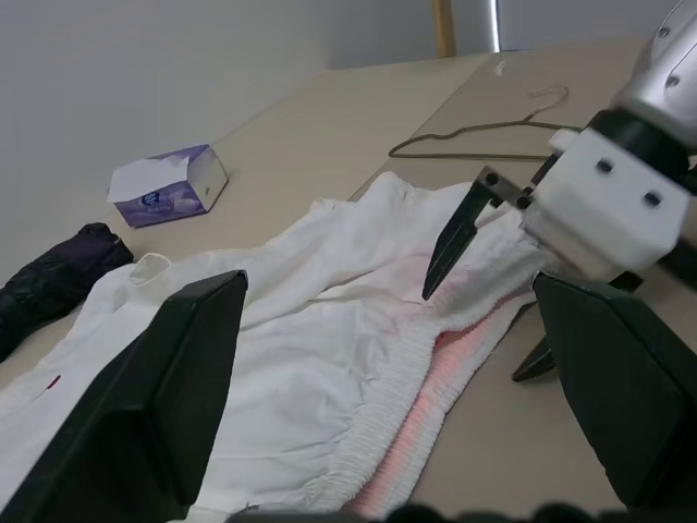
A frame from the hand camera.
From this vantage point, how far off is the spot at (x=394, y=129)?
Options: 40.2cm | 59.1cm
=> 59.1cm
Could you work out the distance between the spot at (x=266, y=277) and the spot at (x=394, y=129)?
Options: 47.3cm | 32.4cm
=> 32.4cm
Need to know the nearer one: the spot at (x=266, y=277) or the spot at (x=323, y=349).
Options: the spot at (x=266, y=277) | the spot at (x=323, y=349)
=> the spot at (x=323, y=349)
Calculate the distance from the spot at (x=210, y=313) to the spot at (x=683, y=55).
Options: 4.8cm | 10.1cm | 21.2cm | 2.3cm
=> 21.2cm
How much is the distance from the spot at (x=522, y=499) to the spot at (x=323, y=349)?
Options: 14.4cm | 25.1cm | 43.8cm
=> 14.4cm
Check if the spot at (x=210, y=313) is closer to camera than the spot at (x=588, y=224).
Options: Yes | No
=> Yes
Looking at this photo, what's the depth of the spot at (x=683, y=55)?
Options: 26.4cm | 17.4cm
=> 17.4cm
